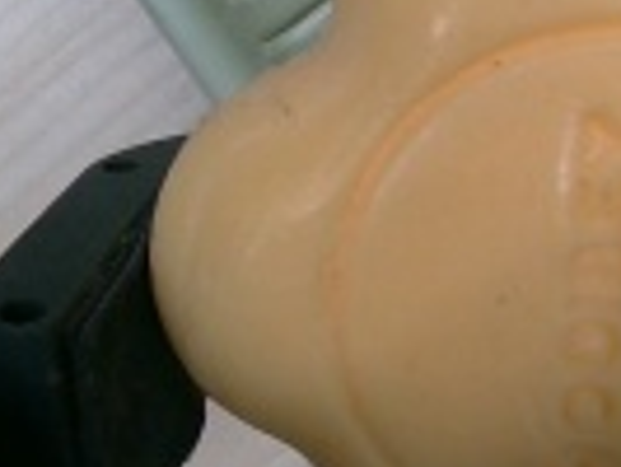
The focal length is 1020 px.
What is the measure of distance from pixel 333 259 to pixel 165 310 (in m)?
0.02

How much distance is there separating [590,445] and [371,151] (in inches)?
1.02

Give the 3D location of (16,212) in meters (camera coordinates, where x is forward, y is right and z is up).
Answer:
(0.205, -0.055, 0.004)

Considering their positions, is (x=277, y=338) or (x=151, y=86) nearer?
(x=277, y=338)

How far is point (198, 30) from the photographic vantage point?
162 millimetres

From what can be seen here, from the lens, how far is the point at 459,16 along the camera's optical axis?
0.07 metres

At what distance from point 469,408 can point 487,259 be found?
0.036ft

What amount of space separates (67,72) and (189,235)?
0.13 meters

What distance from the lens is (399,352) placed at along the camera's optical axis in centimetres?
7.1

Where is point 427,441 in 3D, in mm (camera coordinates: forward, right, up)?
(72, 8, -15)

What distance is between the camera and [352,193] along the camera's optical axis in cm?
7.2

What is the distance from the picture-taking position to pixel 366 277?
2.81 inches

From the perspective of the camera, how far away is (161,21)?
16.3cm

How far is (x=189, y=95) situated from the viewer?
0.20 m

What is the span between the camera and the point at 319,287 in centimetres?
7.3

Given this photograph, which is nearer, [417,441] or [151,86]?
[417,441]

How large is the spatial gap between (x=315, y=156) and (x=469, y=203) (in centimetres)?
1.2

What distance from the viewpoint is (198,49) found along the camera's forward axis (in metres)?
0.16

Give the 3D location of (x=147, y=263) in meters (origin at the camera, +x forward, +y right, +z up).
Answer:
(0.086, -0.013, -0.002)
